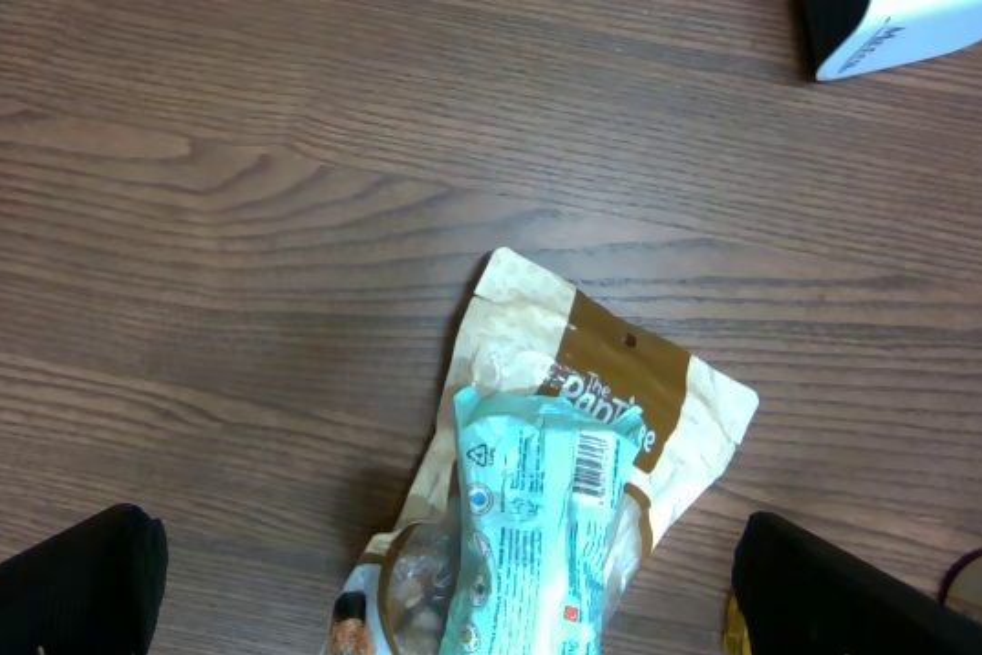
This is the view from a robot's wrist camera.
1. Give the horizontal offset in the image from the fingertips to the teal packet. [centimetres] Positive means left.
-4.3
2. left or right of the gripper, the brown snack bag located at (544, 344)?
right
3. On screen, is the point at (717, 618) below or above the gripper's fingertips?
below
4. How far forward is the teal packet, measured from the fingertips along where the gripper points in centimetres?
12.5
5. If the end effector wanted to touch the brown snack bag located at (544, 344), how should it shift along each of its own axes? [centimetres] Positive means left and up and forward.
(-4.6, -4.9, 16.2)
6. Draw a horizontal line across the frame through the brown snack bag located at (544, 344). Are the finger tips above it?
no
